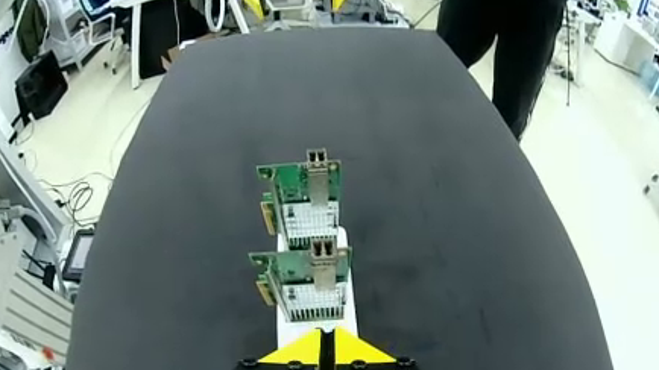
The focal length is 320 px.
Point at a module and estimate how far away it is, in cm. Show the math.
Position in the image: (301, 203)
Opposite edges: (261, 204), (339, 195)
Apparent size = √((339 − 261)² + (204 − 195)²) = 79 px
Actual size ≈ 6.9 cm
Distance = focal length × actual size ÷ apparent size = 320 × 6.9 ÷ 79 = 27.9 cm
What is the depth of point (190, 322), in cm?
31.1
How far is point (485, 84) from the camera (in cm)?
197.0
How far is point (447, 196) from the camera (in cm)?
40.6
